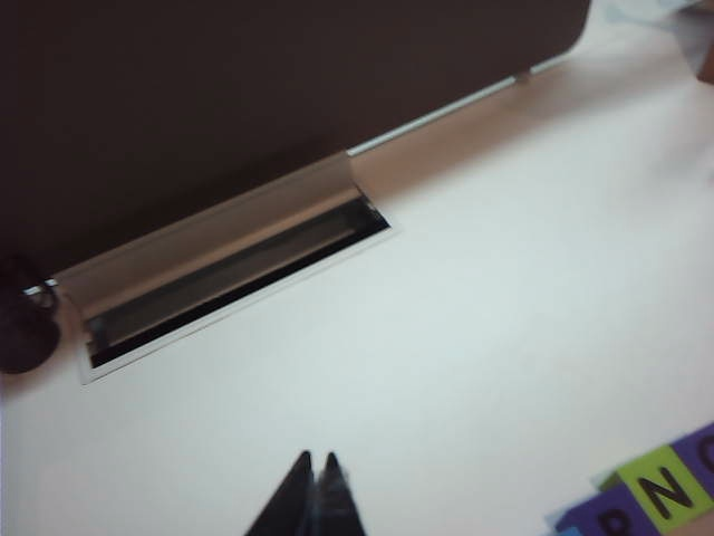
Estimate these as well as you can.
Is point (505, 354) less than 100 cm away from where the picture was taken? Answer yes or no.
Yes.
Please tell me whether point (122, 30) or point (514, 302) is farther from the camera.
Point (514, 302), it's more distant.
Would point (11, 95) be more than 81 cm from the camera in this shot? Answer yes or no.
No.
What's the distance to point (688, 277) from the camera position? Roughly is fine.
The depth is 54 cm.
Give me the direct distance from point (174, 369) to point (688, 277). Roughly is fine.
That's roughly 56 cm.
